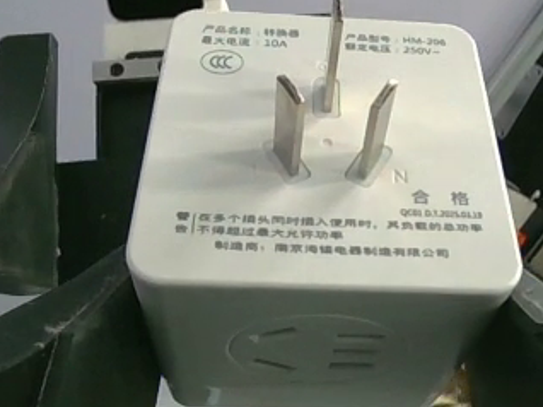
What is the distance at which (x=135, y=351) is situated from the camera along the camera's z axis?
0.12 m

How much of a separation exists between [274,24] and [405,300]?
57 millimetres

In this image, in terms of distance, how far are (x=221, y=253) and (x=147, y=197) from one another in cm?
1.5

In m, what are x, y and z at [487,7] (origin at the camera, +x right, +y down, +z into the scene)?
(0.261, -0.236, 0.775)

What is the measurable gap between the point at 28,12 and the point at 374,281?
0.63 metres

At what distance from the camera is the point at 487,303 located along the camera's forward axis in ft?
0.33

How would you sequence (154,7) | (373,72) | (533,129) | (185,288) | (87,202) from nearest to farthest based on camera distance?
(185,288) < (373,72) < (87,202) < (154,7) < (533,129)

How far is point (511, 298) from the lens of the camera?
105 mm

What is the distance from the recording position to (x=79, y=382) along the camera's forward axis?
9.2cm

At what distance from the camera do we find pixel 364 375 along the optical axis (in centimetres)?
12.6

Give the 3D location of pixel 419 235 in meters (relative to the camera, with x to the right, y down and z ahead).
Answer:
(0.023, 0.005, 0.102)

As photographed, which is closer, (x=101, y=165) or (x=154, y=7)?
(x=101, y=165)

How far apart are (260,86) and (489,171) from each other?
0.137ft

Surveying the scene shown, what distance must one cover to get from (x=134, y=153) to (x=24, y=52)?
56mm

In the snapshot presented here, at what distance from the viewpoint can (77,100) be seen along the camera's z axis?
689 mm

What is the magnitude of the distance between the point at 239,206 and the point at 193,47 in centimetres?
3.5

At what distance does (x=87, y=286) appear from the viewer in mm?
112

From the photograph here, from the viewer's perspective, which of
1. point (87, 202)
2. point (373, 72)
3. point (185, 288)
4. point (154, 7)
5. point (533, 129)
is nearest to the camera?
point (185, 288)

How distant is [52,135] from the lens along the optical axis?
247 mm

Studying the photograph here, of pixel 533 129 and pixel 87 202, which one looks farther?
pixel 533 129

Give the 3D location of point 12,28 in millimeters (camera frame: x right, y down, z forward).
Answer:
(-244, -167, 643)

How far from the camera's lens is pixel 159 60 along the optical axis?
28.4 centimetres

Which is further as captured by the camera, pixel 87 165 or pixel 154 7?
pixel 154 7
